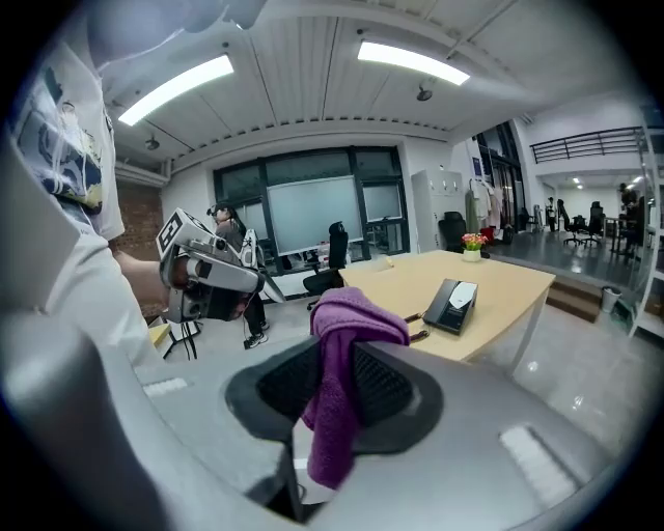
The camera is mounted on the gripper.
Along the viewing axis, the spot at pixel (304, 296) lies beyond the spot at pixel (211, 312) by 7.9 feet.
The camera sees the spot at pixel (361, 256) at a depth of 9.7 feet.
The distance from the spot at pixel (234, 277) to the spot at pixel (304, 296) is 8.2 feet.
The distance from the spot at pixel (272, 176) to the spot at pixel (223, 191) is 3.1 feet.
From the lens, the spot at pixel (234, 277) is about 0.6 feet away.
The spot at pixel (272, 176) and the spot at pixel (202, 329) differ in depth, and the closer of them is the spot at pixel (202, 329).
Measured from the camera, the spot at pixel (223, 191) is 7.7 feet away.
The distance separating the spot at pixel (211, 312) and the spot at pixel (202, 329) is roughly 8.6 feet.
